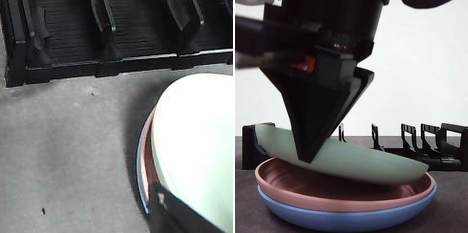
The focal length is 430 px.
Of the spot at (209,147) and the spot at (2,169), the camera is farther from the spot at (209,147).
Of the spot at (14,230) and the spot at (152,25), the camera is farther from the spot at (152,25).
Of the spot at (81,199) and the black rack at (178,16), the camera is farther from the black rack at (178,16).
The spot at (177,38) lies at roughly 0.448 m from the camera.
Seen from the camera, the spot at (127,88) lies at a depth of 0.437 m.
